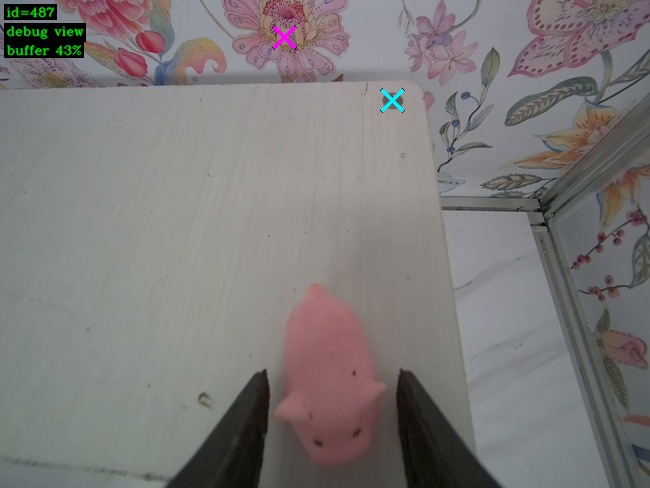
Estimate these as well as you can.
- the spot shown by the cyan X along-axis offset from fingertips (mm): 125
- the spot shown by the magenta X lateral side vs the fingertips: left
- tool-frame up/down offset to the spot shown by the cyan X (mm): 78 up
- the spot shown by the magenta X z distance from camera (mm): 347
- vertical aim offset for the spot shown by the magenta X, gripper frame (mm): 136 up
